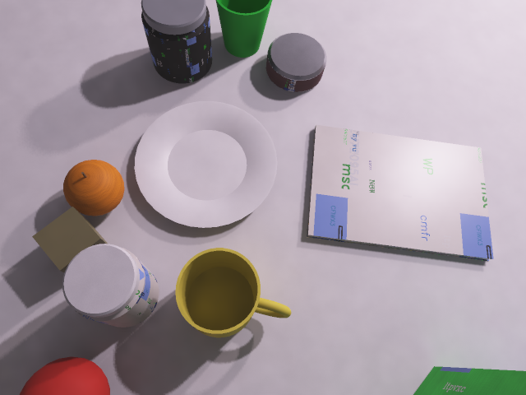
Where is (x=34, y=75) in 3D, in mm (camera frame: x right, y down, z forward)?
(-321, -171, 549)

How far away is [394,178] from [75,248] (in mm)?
395

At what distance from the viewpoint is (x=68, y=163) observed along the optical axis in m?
0.504

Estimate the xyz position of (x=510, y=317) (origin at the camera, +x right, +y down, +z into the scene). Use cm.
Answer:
(29.9, 14.4, 47.2)

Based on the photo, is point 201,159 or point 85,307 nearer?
point 85,307

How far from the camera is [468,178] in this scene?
527 mm

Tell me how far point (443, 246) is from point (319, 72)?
0.284 metres

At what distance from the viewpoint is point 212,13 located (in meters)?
0.617

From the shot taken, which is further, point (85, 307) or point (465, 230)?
point (465, 230)

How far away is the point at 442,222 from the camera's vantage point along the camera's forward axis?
501mm

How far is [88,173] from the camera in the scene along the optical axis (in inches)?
17.14

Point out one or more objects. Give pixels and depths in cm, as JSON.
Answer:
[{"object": "book", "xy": [399, 193], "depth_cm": 51.1}, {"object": "mug", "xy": [222, 293], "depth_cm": 45.3}]

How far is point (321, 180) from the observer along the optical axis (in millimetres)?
510

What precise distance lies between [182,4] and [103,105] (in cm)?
17.4

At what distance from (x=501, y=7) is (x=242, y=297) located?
2.146ft

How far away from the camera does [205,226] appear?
47.1 cm

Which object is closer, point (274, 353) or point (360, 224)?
point (274, 353)

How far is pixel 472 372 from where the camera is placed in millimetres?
368
